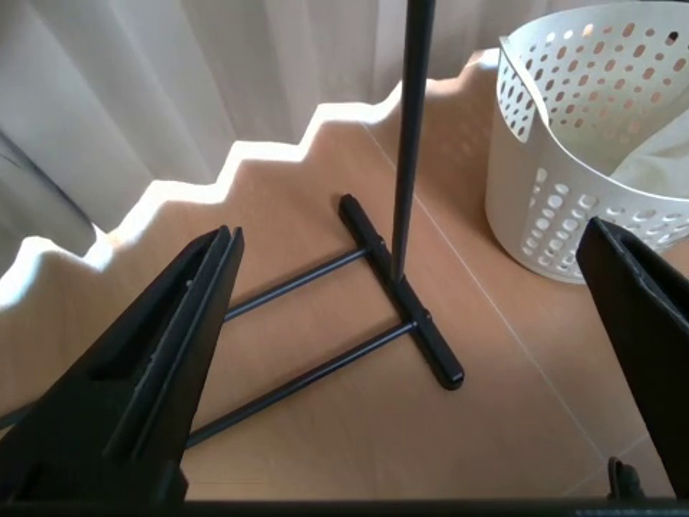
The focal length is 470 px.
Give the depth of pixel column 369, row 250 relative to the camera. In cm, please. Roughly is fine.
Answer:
87
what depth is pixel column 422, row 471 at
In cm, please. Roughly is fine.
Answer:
71
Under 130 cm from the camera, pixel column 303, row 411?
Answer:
yes
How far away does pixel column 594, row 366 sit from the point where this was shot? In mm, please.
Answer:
764
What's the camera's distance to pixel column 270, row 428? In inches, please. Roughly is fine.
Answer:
30
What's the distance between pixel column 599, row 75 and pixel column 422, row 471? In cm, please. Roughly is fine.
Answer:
74
